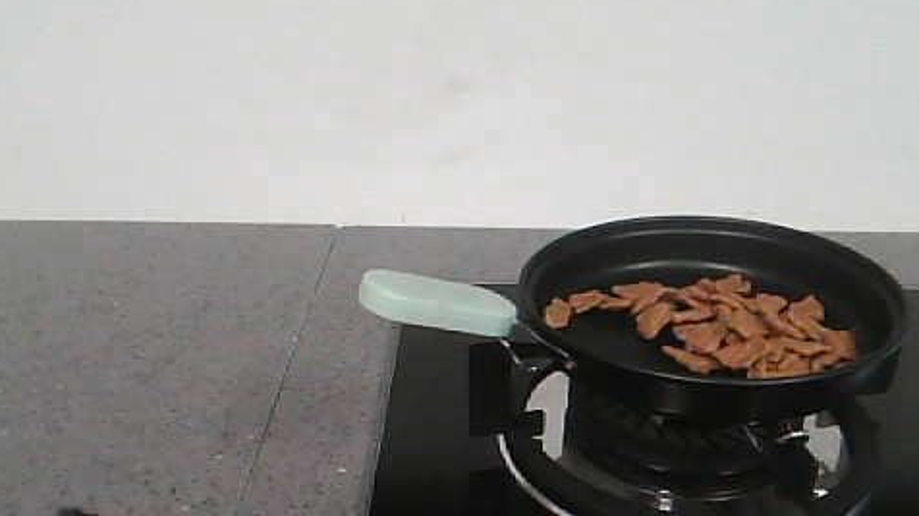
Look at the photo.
Seen from the camera, the black frying pan lies at a depth of 484 mm.
The longest visible dimension of the pale-green handle is 63 mm.
The distance from the camera to the pale-green handle is 350 mm.
